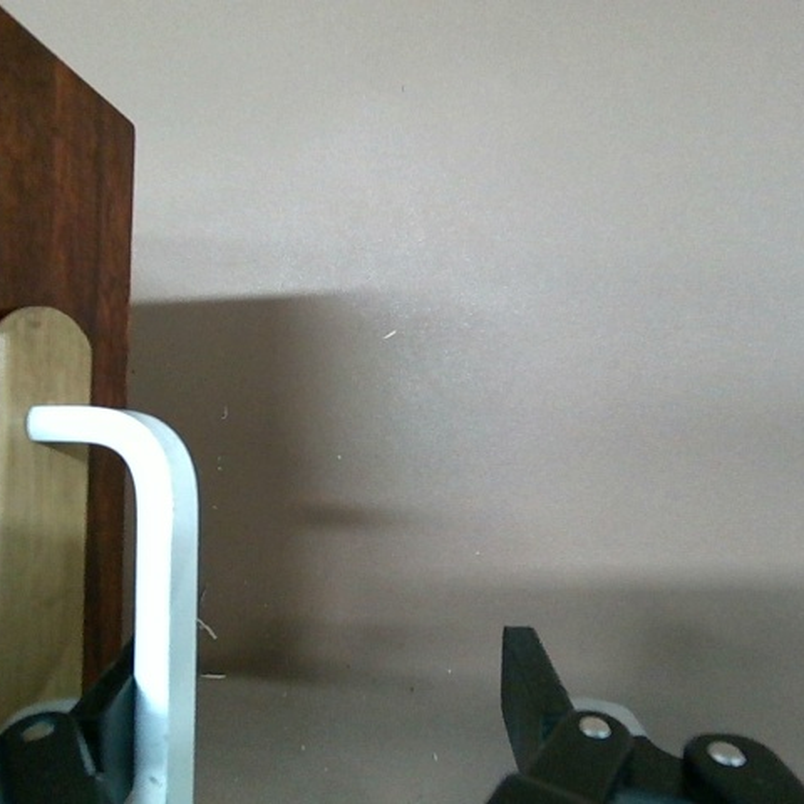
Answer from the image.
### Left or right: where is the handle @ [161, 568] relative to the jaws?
Left!

